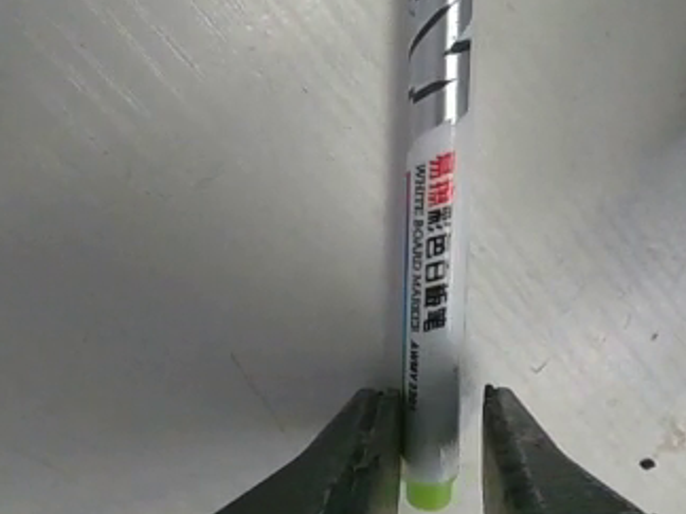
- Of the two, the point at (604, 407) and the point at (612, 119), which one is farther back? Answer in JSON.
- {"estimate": "point at (604, 407)"}
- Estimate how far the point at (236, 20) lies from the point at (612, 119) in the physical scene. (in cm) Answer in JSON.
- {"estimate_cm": 6.5}
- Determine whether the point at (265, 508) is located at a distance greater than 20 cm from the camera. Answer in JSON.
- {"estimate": false}
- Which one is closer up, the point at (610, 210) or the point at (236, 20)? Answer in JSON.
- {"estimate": "point at (236, 20)"}
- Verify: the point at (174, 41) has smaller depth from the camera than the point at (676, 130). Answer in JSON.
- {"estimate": true}
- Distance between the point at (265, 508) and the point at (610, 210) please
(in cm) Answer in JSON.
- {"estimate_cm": 8.9}
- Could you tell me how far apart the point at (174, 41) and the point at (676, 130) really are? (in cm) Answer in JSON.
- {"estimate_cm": 8.7}
